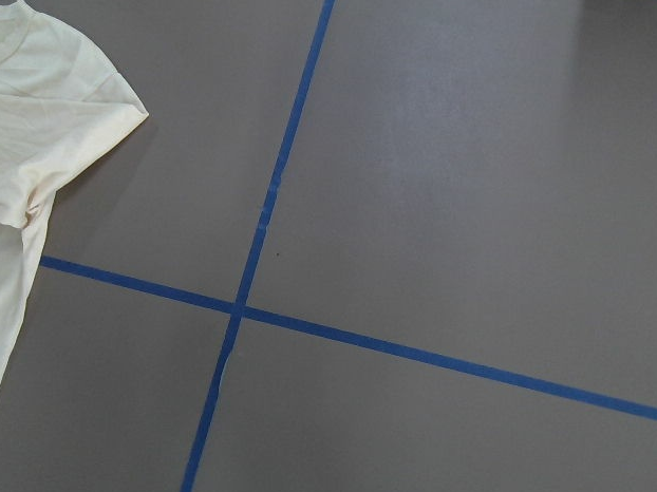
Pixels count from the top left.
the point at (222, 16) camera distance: 0.494 m.
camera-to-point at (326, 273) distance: 0.440 m.
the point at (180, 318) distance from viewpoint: 0.435 m.
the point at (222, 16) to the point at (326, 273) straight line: 0.284 m.
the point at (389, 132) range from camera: 0.465 m.
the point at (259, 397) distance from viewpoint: 0.420 m.
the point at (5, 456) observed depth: 0.416 m.
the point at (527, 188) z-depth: 0.452 m.
